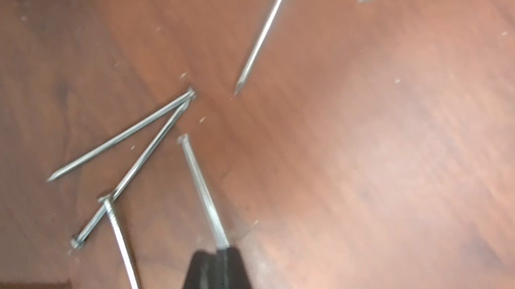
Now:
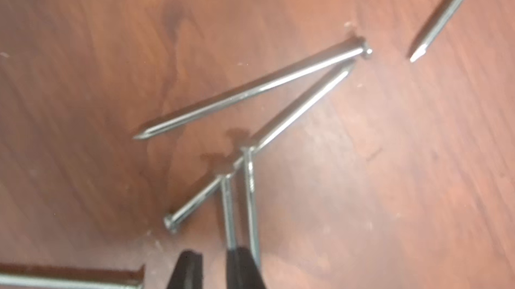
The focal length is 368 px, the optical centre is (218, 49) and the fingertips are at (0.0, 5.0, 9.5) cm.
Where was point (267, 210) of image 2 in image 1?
[151, 226]
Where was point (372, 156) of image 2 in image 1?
[223, 175]
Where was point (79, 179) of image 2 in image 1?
[19, 215]
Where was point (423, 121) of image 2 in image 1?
[259, 141]
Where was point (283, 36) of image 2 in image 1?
[138, 91]
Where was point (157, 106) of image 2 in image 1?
[61, 156]
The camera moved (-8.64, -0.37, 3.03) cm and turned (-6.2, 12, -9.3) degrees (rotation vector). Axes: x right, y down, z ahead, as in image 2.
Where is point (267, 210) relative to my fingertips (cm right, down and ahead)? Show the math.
Match in image 1: (151, 226)
Lens distortion: small
Corrected for the turn = (151, 226) rotated by (6.2, -12, 9.3) degrees = (46, 170)
Disparity in x = 46 − 267 = -221 px
Pixels from centre = 46 − 218 = -172 px
Depth = (focal length × move right − pixels from centre × move ahead) / disparity = (368 × (-8.64) − (-172) × 3.03) / (-221) = (-3179.52 − (-521.16)) / (-221) = -2658.36 / (-221) = 12.0 cm
Right of the camera ≈ 1.6 cm
Down from the camera ≈ 4.9 cm
From the fingertips = (right, down, depth) − fingertips = (1.6, 4.9, 12.0) − (0.0, 5.0, 9.5) = (1.6, -0.1, 2.5) cm
Would the fingertips close on that exact spot? no
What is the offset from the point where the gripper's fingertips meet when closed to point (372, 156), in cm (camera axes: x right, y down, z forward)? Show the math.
Match in image 1: (223, 175)
Lens distortion: small
Corrected for the turn = (223, 175) rotated by (6.2, -12, 9.3) degrees = (129, 127)
Disparity in x = 129 − 372 = -243 px
Pixels from centre = 129 − 218 = -89 px
Depth = (focal length × move right − pixels from centre × move ahead) / disparity = (368 × (-8.64) − (-89) × 3.03) / (-243) = (-3179.52 − (-269.67)) / (-243) = -2909.85 / (-243) = 12.0 cm
Right of the camera ≈ 5.0 cm
Down from the camera ≈ 3.3 cm
From the fingertips = (right, down, depth) − fingertips = (5.0, 3.3, 12.0) − (0.0, 5.0, 9.5) = (5.0, -1.7, 2.5) cm
Would the fingertips close on that exact spot? no
